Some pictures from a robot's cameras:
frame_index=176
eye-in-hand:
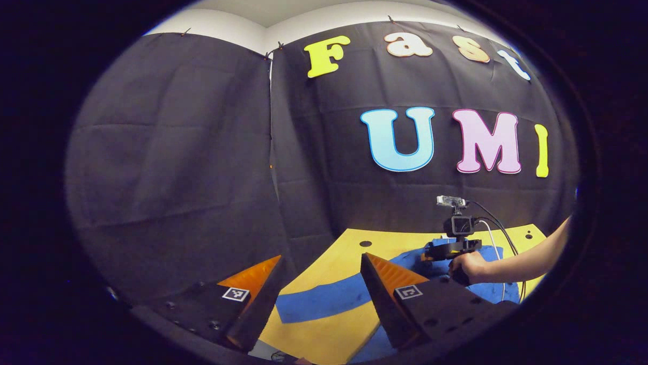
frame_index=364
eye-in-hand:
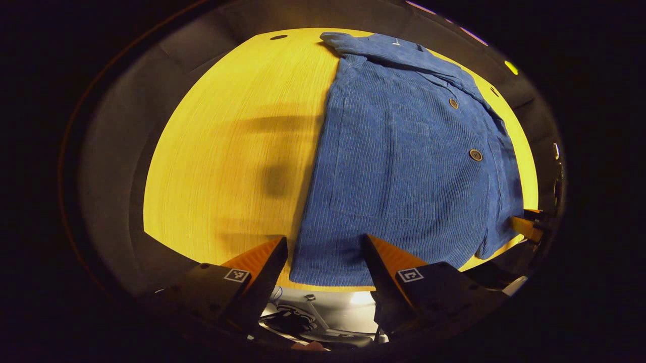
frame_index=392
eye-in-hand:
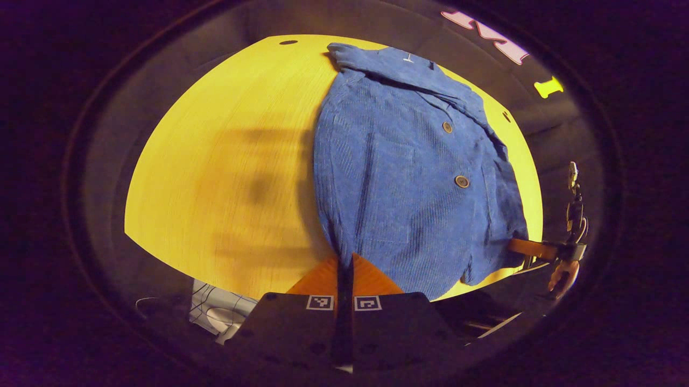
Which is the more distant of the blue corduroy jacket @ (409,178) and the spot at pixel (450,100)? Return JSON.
{"estimate": "spot at pixel (450,100)"}
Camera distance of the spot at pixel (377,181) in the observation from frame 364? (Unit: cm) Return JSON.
{"estimate_cm": 15}
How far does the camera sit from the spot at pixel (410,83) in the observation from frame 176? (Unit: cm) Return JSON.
{"estimate_cm": 59}
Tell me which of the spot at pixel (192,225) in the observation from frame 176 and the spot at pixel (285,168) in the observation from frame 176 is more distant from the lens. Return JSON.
{"estimate": "spot at pixel (285,168) in the observation from frame 176"}
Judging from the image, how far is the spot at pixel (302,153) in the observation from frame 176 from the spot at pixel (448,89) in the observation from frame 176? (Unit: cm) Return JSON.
{"estimate_cm": 83}
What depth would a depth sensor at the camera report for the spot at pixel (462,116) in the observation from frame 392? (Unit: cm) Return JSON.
{"estimate_cm": 26}
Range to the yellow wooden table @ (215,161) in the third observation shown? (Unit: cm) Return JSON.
{"estimate_cm": 17}
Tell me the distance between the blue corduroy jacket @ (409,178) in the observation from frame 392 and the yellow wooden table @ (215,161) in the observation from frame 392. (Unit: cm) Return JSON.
{"estimate_cm": 24}
